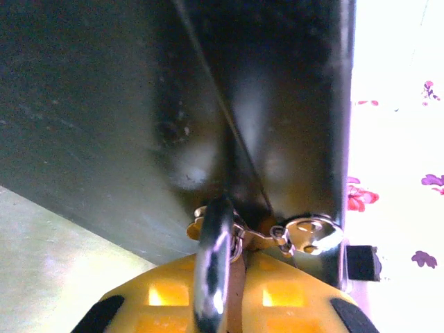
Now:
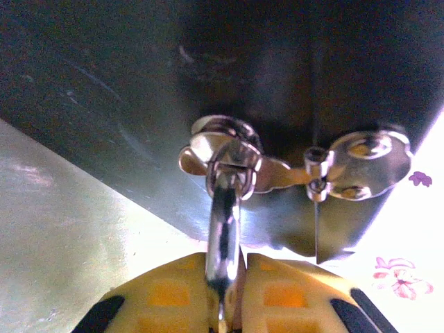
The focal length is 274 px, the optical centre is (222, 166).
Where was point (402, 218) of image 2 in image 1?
[412, 304]
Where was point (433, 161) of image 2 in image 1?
[434, 240]
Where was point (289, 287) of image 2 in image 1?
moved
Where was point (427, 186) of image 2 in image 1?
[433, 267]
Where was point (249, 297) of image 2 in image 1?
moved
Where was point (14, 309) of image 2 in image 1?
out of view
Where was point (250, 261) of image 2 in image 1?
on the gripper
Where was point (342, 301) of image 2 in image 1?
on the gripper
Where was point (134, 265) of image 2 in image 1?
out of view
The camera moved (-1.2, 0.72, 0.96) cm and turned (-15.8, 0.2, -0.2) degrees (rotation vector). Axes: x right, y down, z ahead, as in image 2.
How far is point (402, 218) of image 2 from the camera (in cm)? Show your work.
Match in image 1: (412, 304)
Lens distortion: small
With the camera's turn undone = (412, 304) rotated by (15.8, -0.2, 0.2) degrees = (393, 219)
Parallax in x = 393 - 402 = -9 px, too small to triangulate
Depth ~ 56.9 cm
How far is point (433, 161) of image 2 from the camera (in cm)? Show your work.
Match in image 1: (434, 240)
Lens distortion: small
With the camera's turn undone = (434, 240) rotated by (15.8, -0.2, 0.2) degrees = (425, 163)
Parallax in x = 425 - 433 = -8 px, too small to triangulate
Depth ~ 56.1 cm
